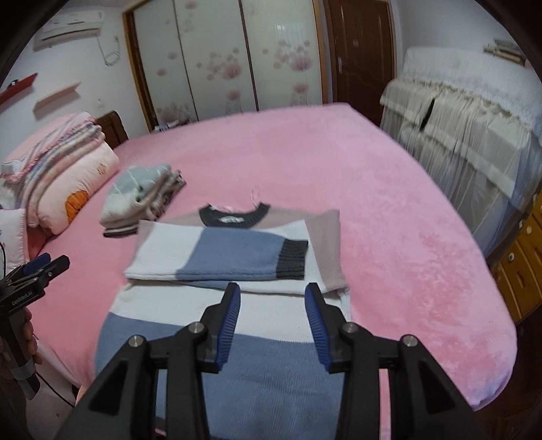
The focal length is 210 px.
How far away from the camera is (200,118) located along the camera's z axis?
2016 millimetres

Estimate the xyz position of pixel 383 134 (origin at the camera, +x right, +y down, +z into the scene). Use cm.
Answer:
(49.6, -44.8, 75.3)

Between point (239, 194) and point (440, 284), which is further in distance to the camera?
point (239, 194)

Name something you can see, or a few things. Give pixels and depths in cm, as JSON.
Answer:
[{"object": "folded sleeve", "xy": [244, 257], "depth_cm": 36.0}]

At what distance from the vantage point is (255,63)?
1.550m

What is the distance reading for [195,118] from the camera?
2010mm

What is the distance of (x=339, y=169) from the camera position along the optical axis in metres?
0.568

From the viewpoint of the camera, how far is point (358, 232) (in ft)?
1.270

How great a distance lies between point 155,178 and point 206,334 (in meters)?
0.569

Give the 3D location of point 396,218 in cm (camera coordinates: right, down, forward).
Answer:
(27.2, -3.5, 39.8)

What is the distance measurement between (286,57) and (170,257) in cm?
214.0

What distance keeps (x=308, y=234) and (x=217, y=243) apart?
174mm

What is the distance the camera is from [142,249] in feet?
1.321

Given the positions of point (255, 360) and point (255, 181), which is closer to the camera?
point (255, 360)

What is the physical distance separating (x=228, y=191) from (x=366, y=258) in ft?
1.305

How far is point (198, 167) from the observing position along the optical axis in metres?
0.740

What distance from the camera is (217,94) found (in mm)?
1804

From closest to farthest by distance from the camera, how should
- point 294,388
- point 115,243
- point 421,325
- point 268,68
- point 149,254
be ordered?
point 294,388, point 421,325, point 149,254, point 115,243, point 268,68
